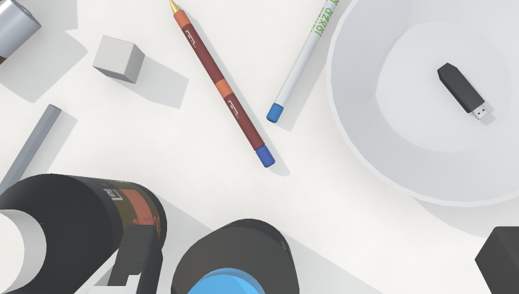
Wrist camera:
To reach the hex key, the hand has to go left.
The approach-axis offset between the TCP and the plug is 0.13 m.
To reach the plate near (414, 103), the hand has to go right.
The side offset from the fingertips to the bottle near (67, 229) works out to 0.10 m to the left.
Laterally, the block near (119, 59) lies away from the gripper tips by 0.11 m to the left.
